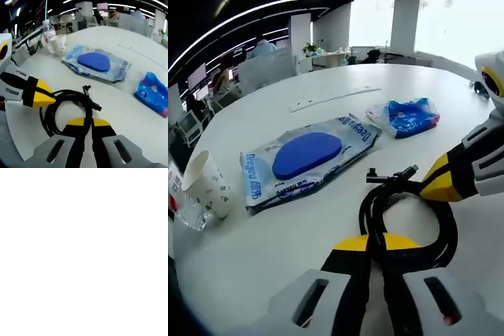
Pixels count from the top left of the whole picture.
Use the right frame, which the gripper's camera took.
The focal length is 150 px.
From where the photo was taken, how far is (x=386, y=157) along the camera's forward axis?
20.5cm

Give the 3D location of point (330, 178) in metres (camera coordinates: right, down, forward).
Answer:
(-0.007, 0.013, 0.191)

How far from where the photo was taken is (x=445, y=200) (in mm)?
111

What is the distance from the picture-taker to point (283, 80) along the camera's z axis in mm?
729

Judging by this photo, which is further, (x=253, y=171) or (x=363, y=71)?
(x=363, y=71)

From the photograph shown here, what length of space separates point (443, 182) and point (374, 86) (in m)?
0.451

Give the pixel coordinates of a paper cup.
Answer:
(203, 185)

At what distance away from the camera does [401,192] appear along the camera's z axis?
0.503 ft

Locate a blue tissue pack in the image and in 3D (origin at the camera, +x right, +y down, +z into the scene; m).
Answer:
[409, 115], at (0.143, -0.107, 0.256)

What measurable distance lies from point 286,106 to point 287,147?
232 mm

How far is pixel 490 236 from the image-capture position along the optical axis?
0.295ft

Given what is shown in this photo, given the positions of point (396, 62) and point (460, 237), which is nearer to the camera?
point (460, 237)

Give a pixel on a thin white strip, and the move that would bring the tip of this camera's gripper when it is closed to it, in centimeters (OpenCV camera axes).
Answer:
(333, 99), offset (-4.2, -24.0, 25.8)

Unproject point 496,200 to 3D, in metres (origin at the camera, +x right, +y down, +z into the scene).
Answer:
(0.236, 0.048, 0.118)

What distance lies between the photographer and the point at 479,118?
28.2 cm

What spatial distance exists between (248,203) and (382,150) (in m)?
0.205

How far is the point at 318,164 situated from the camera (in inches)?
8.07

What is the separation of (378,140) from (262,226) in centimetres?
21.5

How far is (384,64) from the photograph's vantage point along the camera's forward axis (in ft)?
2.853

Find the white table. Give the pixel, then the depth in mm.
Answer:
(259, 245), 140 mm

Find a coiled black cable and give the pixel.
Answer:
[441, 238]
